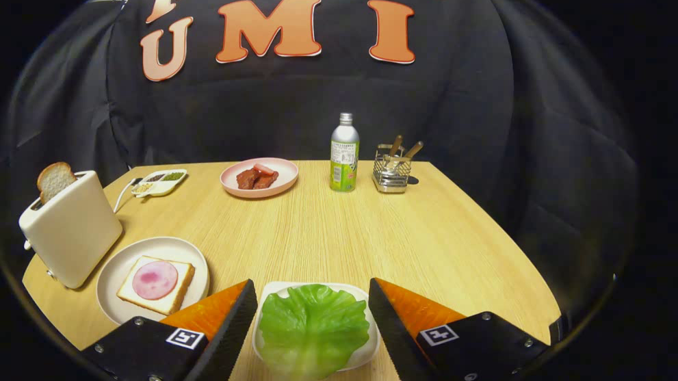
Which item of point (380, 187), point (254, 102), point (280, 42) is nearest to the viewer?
point (380, 187)

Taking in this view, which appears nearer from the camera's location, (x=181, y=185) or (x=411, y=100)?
(x=181, y=185)

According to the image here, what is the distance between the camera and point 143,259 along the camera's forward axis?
22.1cm

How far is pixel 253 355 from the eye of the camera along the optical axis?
0.156m

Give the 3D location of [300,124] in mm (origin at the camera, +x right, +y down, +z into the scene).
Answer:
(-124, -254, 716)

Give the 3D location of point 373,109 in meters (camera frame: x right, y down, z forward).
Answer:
(0.118, -0.303, 0.689)

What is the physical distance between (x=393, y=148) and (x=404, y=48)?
44.8 centimetres

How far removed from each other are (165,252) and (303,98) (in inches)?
24.91

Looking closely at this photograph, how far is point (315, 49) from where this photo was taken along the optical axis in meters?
0.568

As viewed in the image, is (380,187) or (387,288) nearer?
(387,288)

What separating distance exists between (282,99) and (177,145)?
1.696 feet

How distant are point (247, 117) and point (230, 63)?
23.8 centimetres

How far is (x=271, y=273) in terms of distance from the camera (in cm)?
28.0

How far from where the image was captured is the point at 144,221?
13.50 inches

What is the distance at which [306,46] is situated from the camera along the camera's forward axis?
55.9 centimetres

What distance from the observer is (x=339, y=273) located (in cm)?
28.9

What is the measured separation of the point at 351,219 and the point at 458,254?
0.209m

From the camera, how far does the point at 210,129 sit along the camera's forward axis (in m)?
0.714

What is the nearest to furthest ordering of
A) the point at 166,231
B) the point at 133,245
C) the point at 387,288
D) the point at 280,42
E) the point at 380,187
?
the point at 387,288
the point at 133,245
the point at 166,231
the point at 380,187
the point at 280,42

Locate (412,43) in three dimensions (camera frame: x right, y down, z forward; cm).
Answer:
(26.1, -54.7, 55.0)

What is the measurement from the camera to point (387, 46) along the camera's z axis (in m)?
0.561

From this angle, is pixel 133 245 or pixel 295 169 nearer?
pixel 133 245

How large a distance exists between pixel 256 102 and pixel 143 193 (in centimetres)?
49.0
